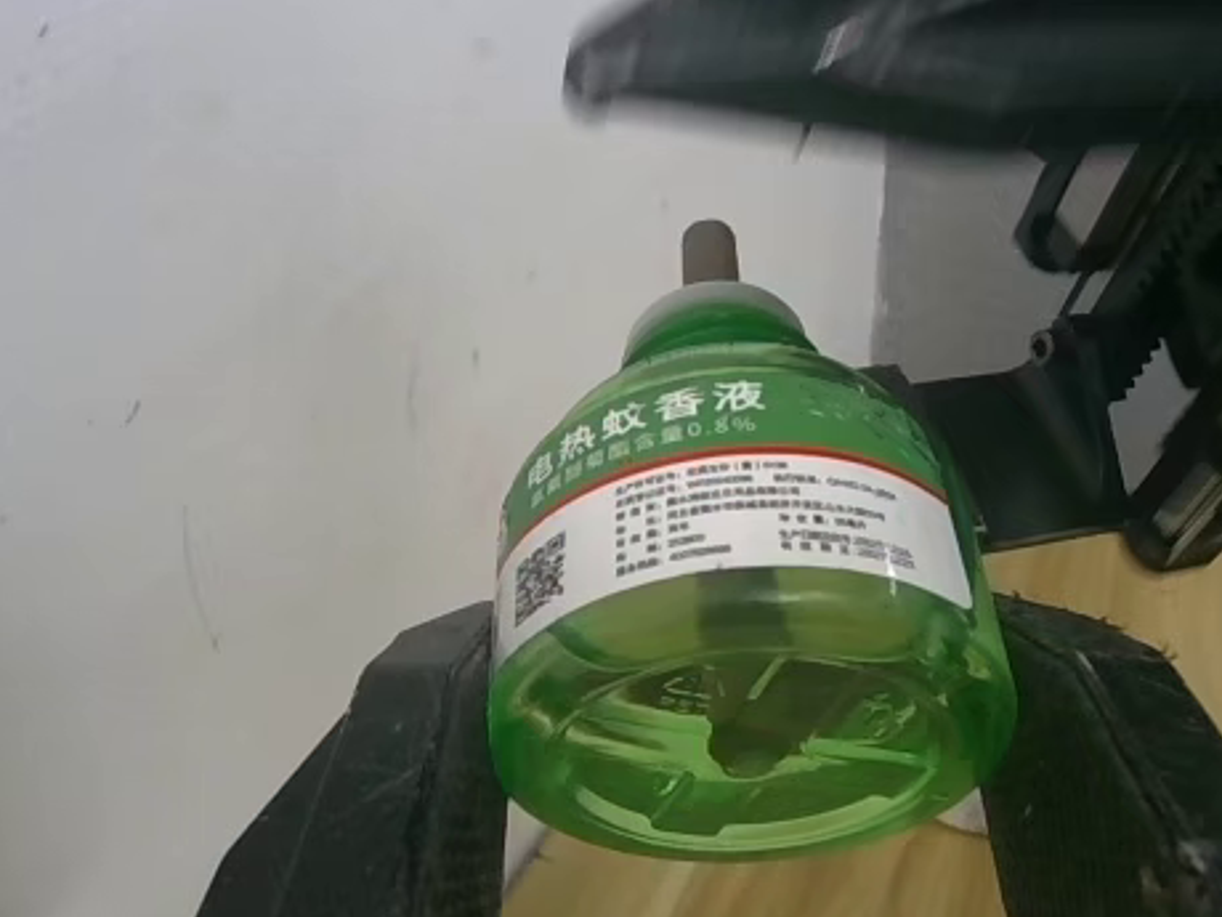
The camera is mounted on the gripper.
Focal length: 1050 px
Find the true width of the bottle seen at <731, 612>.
Approximately 1.7 in
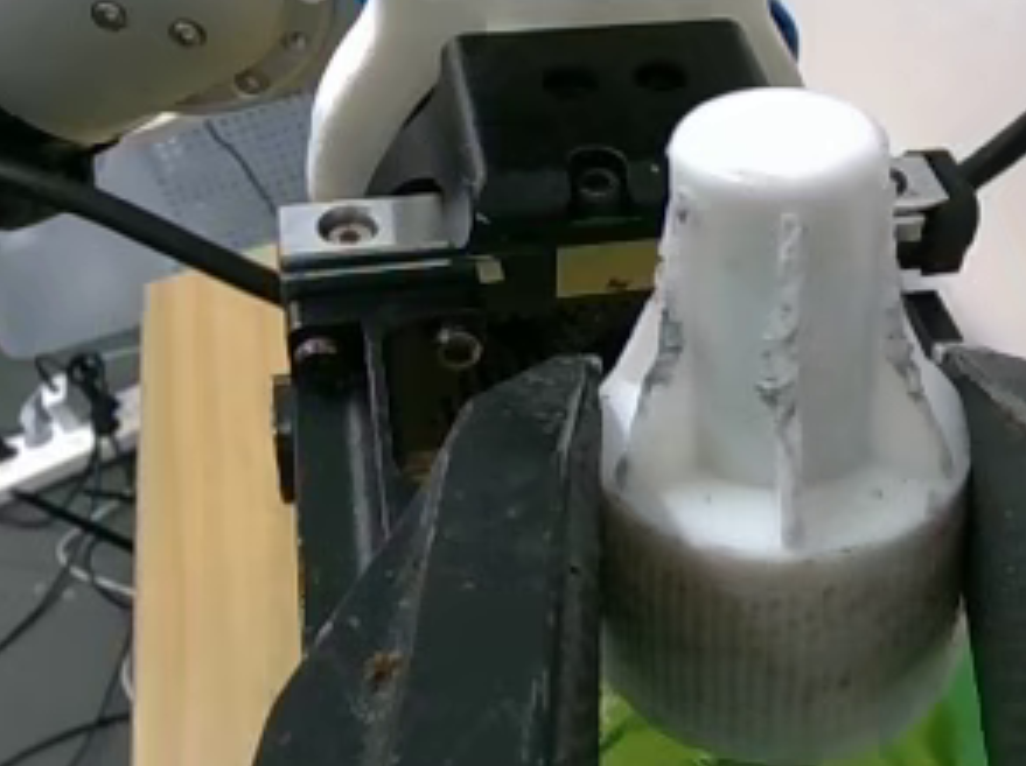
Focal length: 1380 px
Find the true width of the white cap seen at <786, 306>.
Approximately 0.9 in
